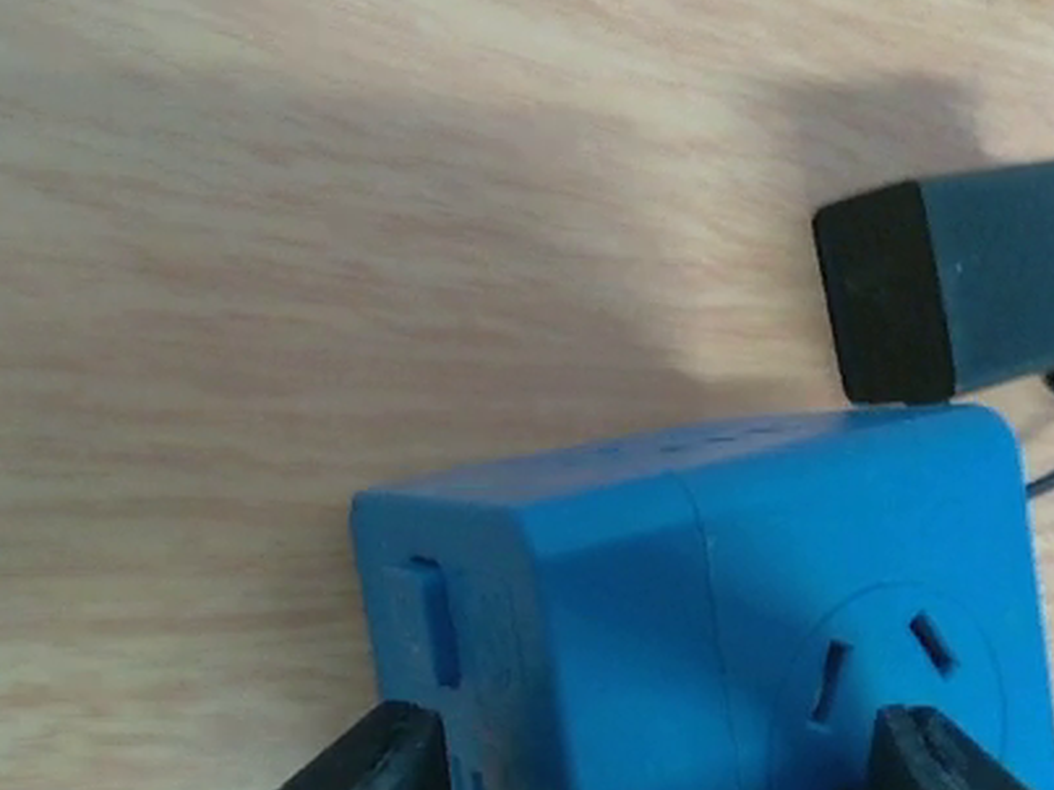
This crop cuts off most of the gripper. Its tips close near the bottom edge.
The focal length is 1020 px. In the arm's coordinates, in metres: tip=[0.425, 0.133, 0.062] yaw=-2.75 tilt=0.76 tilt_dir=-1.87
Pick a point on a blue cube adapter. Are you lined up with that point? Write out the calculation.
Blue cube adapter: at (713, 671)
Spot straight below the gripper: (658, 760)
Offset right in the picture ≈ -0.002 m
Offset up in the picture ≈ 0.010 m
Picture right, in the arm's axes = (cos(yaw), sin(yaw)) = (cos(-2.75), sin(-2.75)) = (-0.924, -0.382)
Picture up, in the arm's axes = (-sin(yaw), cos(yaw)) = (0.382, -0.924)
Move = offset right × picture right + offset up × picture up = -0.002 × (-0.924, -0.382) + 0.010 × (0.382, -0.924) = (0.006, -0.008) m
New position = tip + move = (0.425, 0.133) + (0.006, -0.008) = (0.431, 0.125) m
Distance to move = √(0.006² + (-0.008)²) = 0.010 m
Lined up (within 0.02 m)? 0.010 < 0.02, so yes
